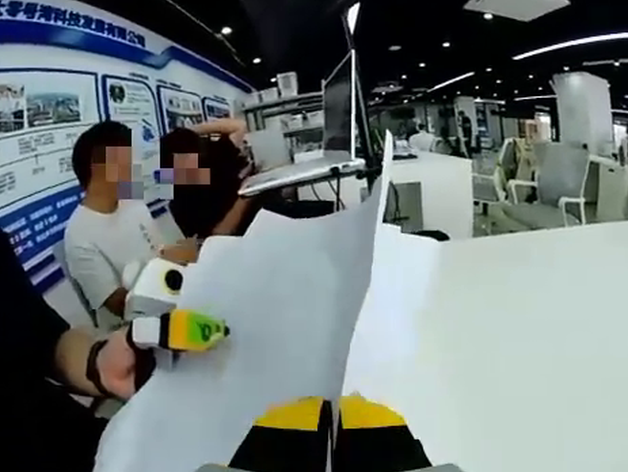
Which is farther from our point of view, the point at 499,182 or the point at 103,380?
the point at 499,182

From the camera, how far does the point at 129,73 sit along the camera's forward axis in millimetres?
1746

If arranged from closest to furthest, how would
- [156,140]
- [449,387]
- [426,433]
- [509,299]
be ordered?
[426,433], [449,387], [509,299], [156,140]

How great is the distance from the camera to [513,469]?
0.347 ft

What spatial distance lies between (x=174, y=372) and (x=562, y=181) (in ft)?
8.082

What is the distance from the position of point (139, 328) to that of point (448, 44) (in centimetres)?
544.9

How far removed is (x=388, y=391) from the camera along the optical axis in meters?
0.210

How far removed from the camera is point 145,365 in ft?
0.733

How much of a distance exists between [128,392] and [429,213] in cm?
195.4

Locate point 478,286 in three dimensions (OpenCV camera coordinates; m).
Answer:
(0.215, 0.062, 0.327)

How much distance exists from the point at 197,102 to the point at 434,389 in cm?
366.6

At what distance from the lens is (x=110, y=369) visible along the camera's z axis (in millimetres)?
223

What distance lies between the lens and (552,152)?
1672 millimetres

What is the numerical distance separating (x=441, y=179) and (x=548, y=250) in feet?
5.009

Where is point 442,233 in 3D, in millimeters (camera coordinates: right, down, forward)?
(869, -30, 1805)

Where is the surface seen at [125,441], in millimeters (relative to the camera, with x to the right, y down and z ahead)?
(-166, 166, 156)

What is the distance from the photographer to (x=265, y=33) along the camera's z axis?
3.359 meters

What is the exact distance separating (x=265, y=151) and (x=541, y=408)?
190.63 inches

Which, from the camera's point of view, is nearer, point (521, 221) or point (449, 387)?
point (449, 387)

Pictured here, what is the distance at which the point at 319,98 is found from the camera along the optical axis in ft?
14.737

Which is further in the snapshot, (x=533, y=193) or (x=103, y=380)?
(x=533, y=193)

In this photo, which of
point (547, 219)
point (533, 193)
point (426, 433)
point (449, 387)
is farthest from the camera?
point (533, 193)

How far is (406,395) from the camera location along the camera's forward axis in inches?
7.91
